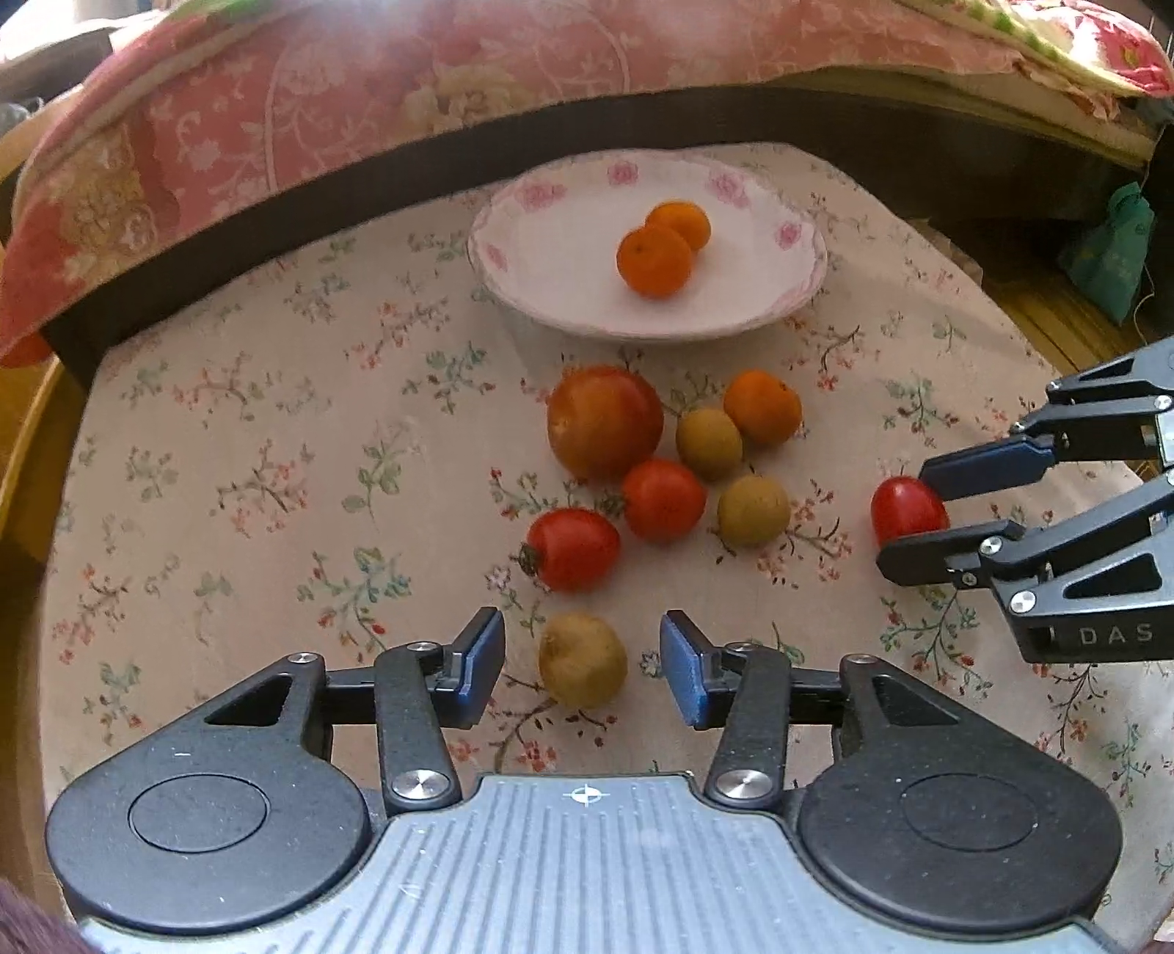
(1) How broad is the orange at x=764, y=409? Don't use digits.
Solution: Three centimetres
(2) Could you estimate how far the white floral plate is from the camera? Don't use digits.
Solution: Twenty-eight centimetres
